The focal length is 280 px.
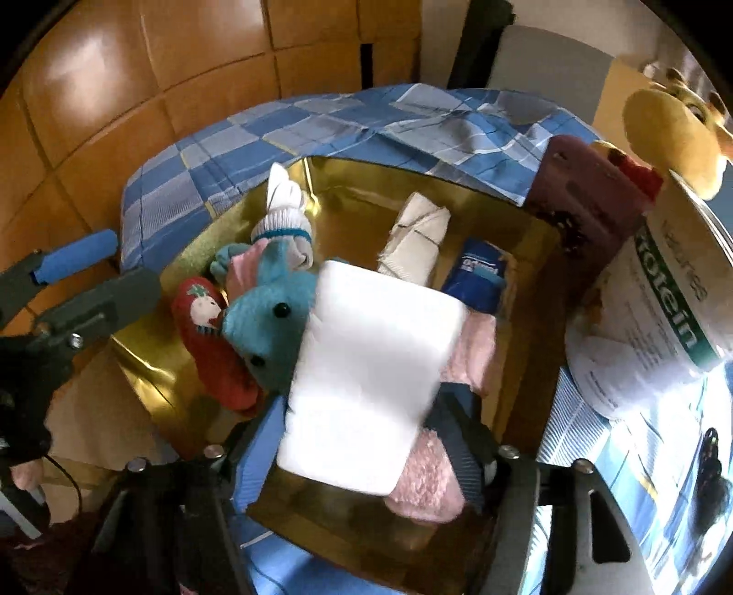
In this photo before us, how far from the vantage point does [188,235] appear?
28.5 cm

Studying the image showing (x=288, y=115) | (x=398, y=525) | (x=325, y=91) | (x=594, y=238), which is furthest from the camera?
(x=325, y=91)

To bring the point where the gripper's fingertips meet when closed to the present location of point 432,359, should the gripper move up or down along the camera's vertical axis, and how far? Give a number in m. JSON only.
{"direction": "up", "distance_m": 0.020}

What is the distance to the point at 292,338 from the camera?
0.137m

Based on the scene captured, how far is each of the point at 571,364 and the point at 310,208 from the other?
296 millimetres

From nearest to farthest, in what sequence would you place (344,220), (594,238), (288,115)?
(594,238) → (344,220) → (288,115)

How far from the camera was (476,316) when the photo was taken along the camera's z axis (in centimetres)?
16.1

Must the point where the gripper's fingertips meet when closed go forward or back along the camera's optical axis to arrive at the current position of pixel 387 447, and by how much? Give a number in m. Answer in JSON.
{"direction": "back", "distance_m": 0.020}

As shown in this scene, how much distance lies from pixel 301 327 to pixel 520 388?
0.478 feet

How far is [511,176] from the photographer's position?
0.317 meters

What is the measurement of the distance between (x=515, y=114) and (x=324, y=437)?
2.388ft

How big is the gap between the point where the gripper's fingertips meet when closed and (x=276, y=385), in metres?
0.050

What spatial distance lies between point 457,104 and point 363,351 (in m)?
0.679

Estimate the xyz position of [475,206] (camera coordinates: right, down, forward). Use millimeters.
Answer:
(104, -103, 225)

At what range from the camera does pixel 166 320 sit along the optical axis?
0.657 feet

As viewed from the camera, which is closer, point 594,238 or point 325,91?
point 594,238

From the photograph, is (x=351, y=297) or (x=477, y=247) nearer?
(x=351, y=297)

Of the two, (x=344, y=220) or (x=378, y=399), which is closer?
(x=378, y=399)

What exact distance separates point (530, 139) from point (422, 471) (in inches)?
21.99

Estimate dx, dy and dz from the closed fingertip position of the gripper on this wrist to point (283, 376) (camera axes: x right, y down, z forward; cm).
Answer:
(-4.1, -0.7, 1.3)

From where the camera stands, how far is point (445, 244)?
0.246 meters

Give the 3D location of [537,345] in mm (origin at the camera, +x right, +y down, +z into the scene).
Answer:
(121, 18, 165)

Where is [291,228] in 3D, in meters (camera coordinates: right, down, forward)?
(-0.054, -0.072, 0.209)

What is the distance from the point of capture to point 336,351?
0.113 m

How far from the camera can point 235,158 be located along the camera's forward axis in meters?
0.400

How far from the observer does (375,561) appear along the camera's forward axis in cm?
12.1

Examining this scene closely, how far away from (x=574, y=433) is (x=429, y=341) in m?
0.159
